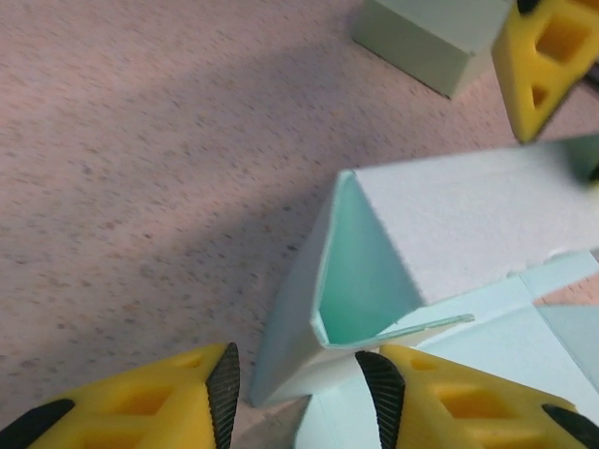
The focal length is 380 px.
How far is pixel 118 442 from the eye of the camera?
0.188ft

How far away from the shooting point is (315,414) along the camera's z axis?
157 mm

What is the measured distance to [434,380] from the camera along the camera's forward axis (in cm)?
7.0

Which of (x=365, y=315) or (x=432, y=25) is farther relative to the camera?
(x=432, y=25)

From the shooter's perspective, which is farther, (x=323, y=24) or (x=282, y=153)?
(x=323, y=24)

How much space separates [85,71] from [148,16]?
0.084 meters

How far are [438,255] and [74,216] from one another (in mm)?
175

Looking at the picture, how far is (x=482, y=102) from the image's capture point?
1.087ft

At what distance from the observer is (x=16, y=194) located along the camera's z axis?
186 millimetres

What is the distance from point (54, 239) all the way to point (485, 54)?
344mm

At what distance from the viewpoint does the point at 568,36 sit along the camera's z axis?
3.99 inches

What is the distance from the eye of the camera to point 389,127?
28.1cm

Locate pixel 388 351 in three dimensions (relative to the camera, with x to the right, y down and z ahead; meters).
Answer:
(0.020, 0.028, 0.083)

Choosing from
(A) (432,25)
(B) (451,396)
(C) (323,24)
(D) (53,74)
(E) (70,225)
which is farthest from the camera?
(C) (323,24)

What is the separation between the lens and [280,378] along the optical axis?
12.0cm

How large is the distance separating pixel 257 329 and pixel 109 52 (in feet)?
0.730

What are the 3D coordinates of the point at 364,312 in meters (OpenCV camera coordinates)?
(0.018, 0.024, 0.103)

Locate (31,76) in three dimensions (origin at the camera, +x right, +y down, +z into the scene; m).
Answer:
(-0.167, -0.092, 0.233)

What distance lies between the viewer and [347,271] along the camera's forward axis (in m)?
0.106

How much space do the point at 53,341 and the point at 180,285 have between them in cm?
5.4

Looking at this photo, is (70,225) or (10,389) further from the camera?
(70,225)

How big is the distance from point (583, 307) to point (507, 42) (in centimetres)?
18.7

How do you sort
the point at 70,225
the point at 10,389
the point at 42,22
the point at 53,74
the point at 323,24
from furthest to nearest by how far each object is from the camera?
the point at 323,24 → the point at 42,22 → the point at 53,74 → the point at 70,225 → the point at 10,389
